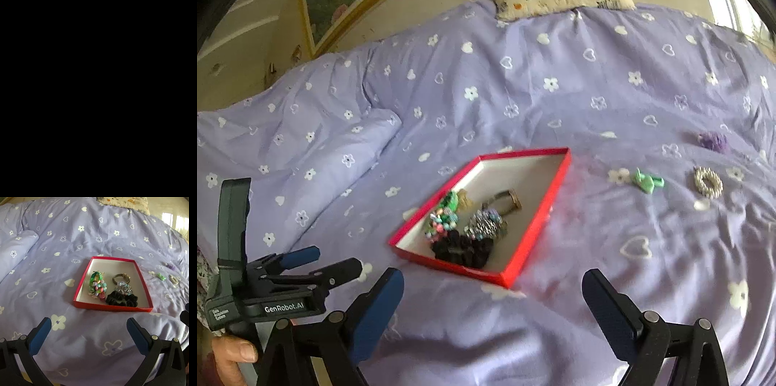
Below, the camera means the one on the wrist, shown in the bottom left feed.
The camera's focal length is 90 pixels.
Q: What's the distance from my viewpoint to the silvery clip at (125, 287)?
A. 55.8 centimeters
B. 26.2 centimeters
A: B. 26.2 centimeters
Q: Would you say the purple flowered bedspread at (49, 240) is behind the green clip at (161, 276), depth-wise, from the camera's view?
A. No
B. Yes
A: B. Yes
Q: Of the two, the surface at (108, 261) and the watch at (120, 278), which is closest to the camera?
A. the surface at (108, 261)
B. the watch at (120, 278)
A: B. the watch at (120, 278)
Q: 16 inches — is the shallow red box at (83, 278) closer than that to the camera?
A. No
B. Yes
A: B. Yes
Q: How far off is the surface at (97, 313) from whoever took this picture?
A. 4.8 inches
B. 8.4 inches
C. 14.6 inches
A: B. 8.4 inches
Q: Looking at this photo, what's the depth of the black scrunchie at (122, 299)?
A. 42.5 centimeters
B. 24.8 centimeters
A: B. 24.8 centimeters
